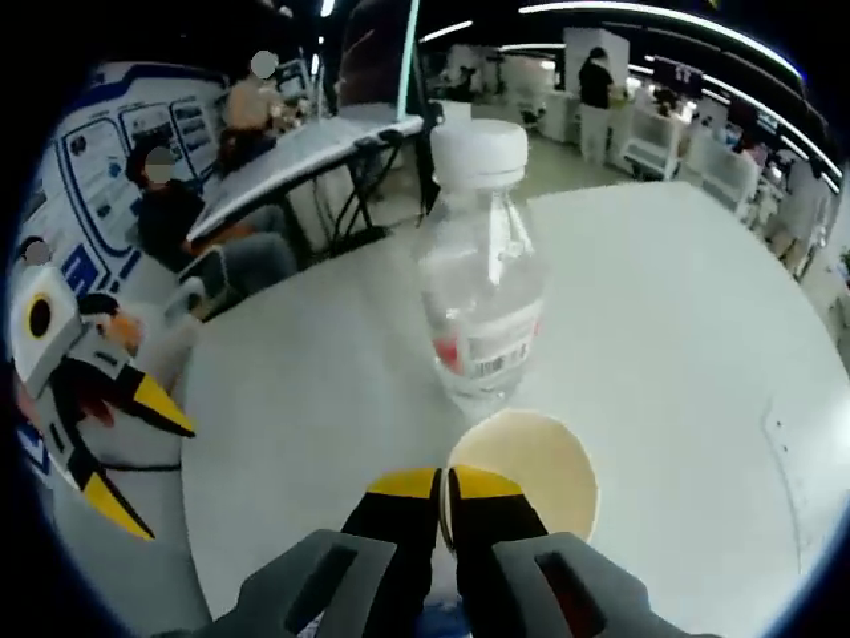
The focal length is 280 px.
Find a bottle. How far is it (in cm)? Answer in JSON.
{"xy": [480, 262], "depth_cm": 9.5}
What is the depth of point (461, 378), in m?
0.14
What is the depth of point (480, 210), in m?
0.09
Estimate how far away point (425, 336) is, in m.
0.24
